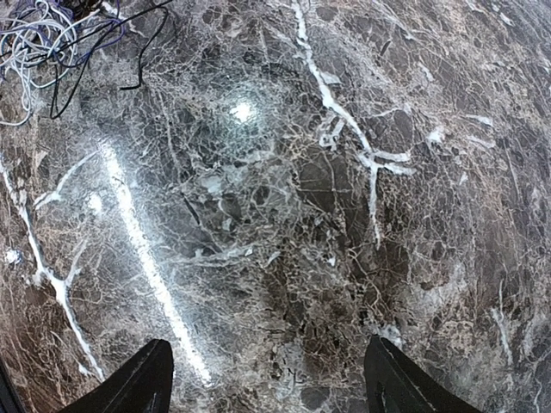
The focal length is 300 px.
less depth (the surface at column 40, row 17 vs the surface at column 344, row 168)	the surface at column 344, row 168
camera depth of the surface at column 269, row 99	17 cm
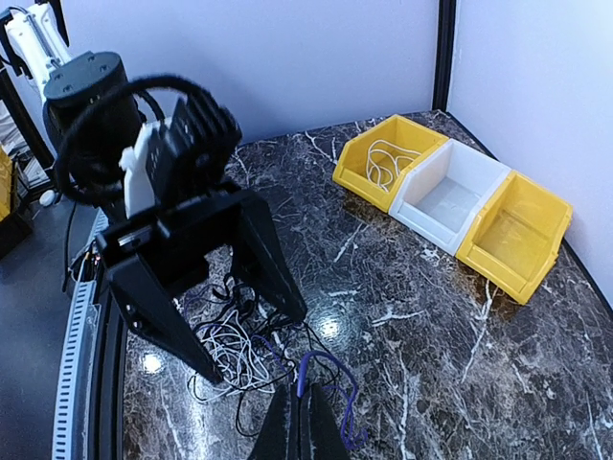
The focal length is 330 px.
less depth (the surface at column 370, row 132 vs the surface at column 421, row 115)	the surface at column 370, row 132
camera depth of the surface at column 124, row 282	15 cm
